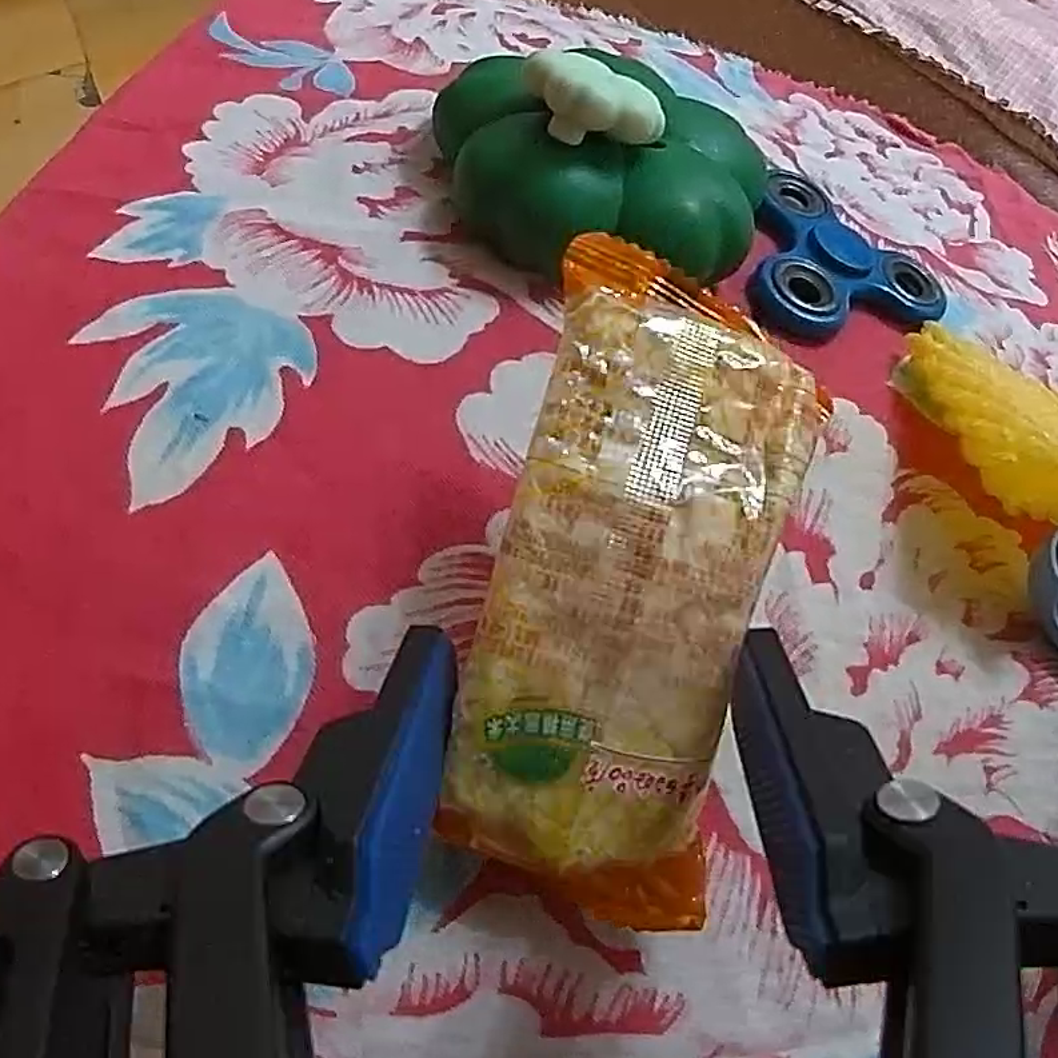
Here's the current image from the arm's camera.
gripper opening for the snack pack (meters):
0.038
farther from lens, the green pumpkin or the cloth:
green pumpkin
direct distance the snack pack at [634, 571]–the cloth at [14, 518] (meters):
0.113
